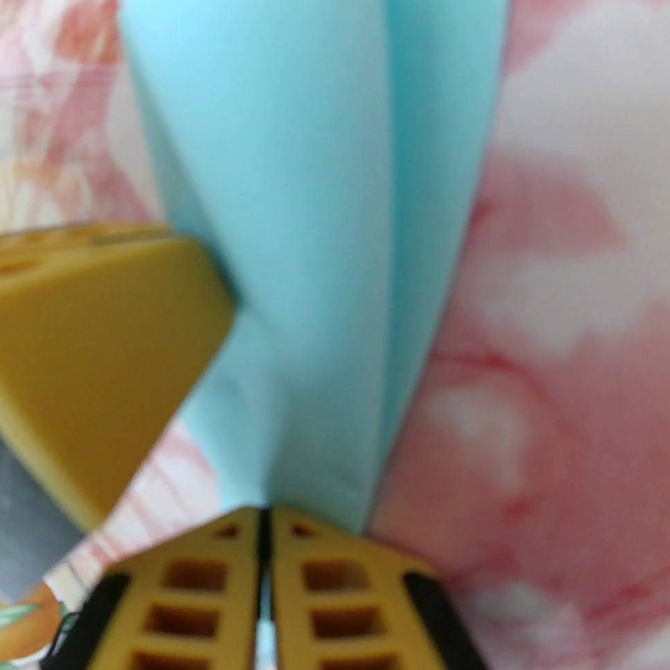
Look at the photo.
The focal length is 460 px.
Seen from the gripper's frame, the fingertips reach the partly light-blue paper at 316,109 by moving 0 centimetres right, 8 centimetres up and 1 centimetre forward.
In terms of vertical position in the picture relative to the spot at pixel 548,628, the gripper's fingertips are further up.
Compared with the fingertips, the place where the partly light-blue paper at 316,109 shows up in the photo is higher.
